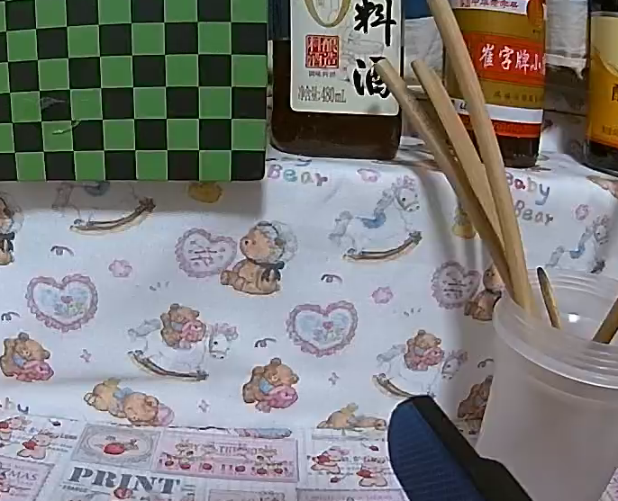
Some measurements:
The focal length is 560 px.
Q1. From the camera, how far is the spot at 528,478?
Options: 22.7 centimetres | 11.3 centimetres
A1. 22.7 centimetres

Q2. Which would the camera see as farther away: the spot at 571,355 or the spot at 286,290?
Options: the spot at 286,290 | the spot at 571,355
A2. the spot at 286,290

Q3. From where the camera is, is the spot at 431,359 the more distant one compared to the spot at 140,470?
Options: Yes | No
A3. Yes

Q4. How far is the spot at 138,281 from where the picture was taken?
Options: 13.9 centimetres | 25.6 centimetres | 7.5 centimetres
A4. 25.6 centimetres

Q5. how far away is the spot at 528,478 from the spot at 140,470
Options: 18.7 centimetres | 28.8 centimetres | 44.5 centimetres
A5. 18.7 centimetres

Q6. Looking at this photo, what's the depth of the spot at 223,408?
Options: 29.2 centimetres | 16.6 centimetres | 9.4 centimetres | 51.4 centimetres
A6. 29.2 centimetres

